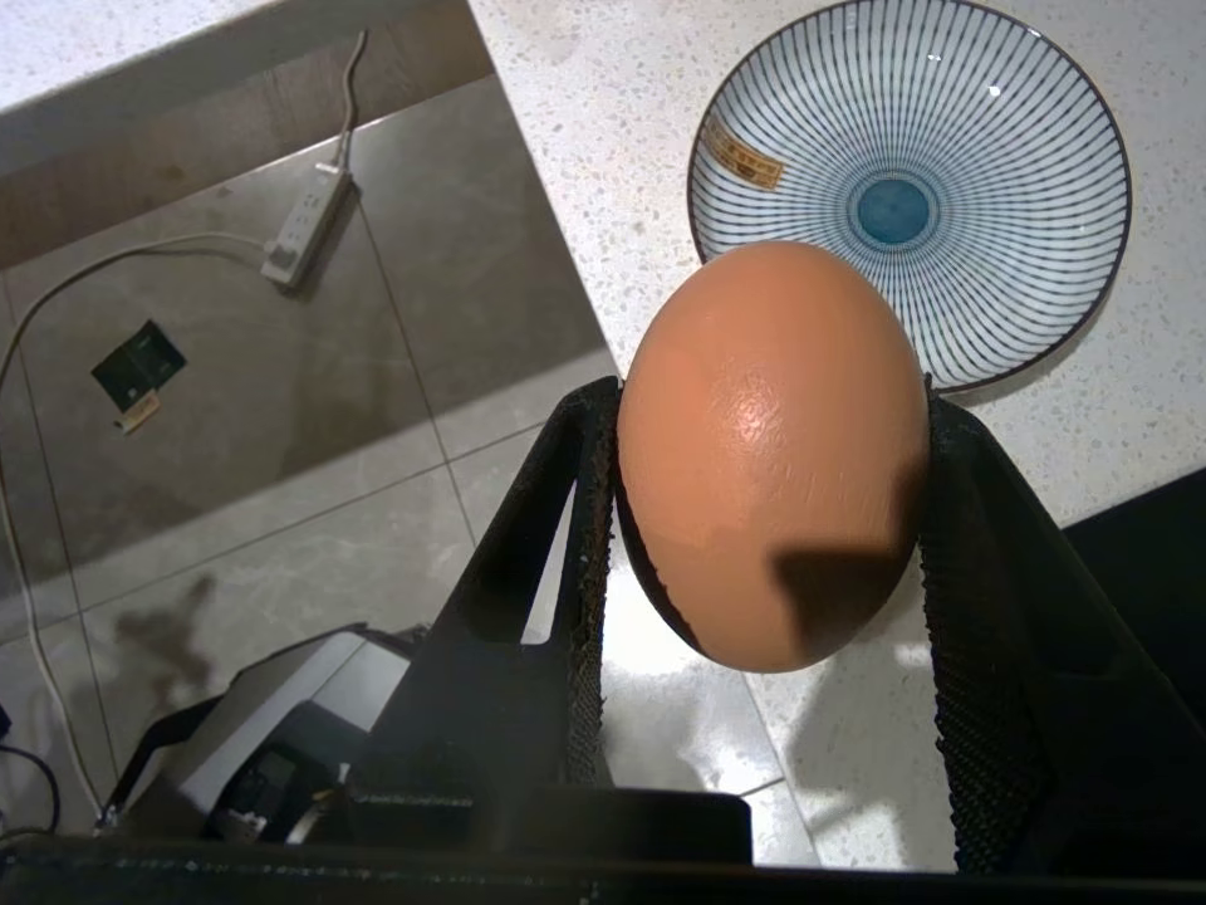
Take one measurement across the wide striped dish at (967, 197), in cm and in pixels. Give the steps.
True size ≈ 18.0 cm
Edge pixels: (734, 71), (1113, 277)
Apparent size = √((1113 − 734)² + (277 − 71)²) = 431 px
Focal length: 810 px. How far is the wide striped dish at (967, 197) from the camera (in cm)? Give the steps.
Depth = focal length × true size ÷ apparent size = 810 × 18.0 ÷ 431 = 33.8 cm
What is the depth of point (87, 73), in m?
0.41
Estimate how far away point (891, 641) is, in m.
0.33
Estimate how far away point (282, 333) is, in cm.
132.5
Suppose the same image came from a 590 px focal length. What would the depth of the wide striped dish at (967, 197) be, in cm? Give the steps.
Depth = focal length × true size ÷ apparent size = 590 × 18.0 ÷ 431 = 24.6 cm
